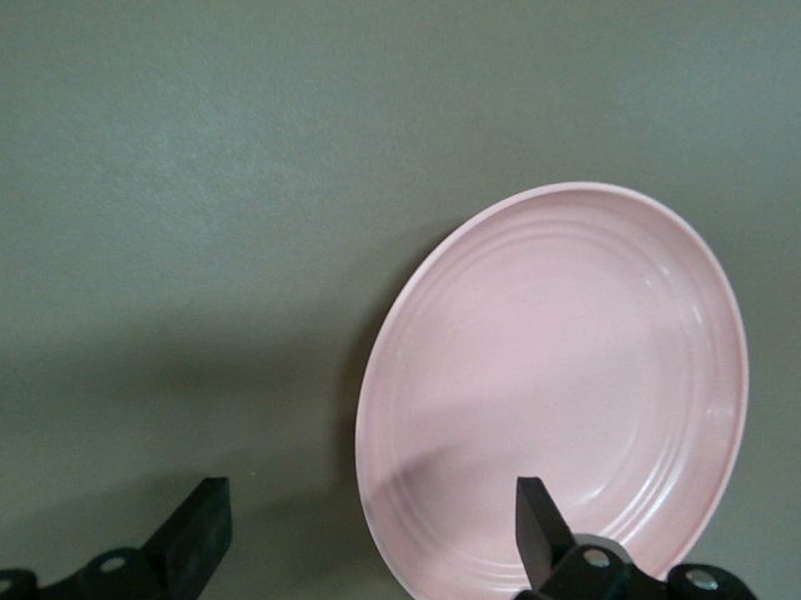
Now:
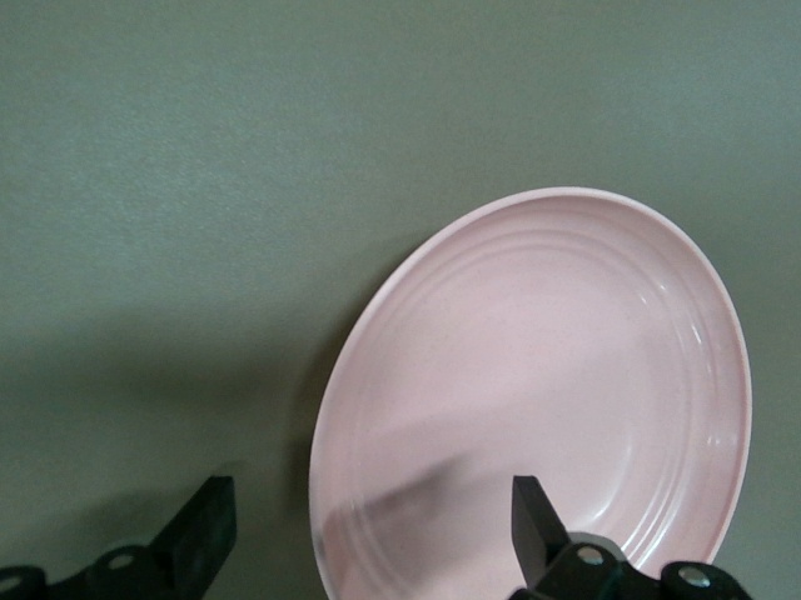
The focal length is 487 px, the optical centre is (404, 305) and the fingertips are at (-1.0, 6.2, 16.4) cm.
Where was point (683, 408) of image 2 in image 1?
[684, 385]
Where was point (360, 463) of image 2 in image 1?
[397, 440]
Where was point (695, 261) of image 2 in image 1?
[700, 254]
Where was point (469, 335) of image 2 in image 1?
[491, 316]
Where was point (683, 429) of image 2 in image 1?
[684, 406]
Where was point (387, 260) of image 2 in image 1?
[423, 243]
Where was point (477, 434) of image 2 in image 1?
[494, 416]
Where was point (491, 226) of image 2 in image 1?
[515, 216]
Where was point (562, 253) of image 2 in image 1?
[578, 241]
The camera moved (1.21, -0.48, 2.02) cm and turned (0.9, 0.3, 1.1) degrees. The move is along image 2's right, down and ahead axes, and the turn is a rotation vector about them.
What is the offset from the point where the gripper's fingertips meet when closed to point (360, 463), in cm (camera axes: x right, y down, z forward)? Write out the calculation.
Same point in image 1: (397, 440)
Lens distortion: small
With the camera's turn undone = (397, 440) rotated by (-0.9, -0.3, -1.1) degrees = (397, 448)
Disparity in x = 397 - 360 = 37 px
Pixels from centre = 397 - 404 = -7 px
Depth = (focal length * move right - pixels from centre * move ahead) / disparity = (487 * 1.21 - (-7) * 2.02) / 37 = (589.27 - (-14.14)) / 37 = 603.41 / 37 = 16.3 cm
Right of the camera = (x - centre x) * depth / focal length = (360 - 404) * 16.3 / 487 = -1.5 cm
Down from the camera = (y - centre y) * depth / focal length = (463 - 305) * 16.3 / 487 = 5.3 cm
Offset = (right, down, depth) - fingertips = (-1.5, 5.3, 16.3) - (-1.0, 6.2, 16.4) = (-0.5, -0.9, -0.1) cm
Is that point where the fingertips would close? yes
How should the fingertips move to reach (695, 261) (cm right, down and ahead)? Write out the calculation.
Same point in image 1: (700, 254)
Lens distortion: small
With the camera's turn undone = (700, 254) rotated by (-0.9, -0.3, -1.1) degrees = (695, 256)
Disparity in y = 256 - 261 = -5 px, too small to triangulate
Depth: about 20.2 cm
Right of the camera = (x - centre x) * depth / focal length = (695 - 404) * 20.2 / 487 = 12.1 cm
Down from the camera = (y - centre y) * depth / focal length = (261 - 305) * 20.2 / 487 = -1.8 cm
Offset = (right, down, depth) - fingertips = (12.1, -1.8, 20.2) - (-1.0, 6.2, 16.4) = (13.1, -8.0, 3.8) cm
Is that point where the fingertips would close? no
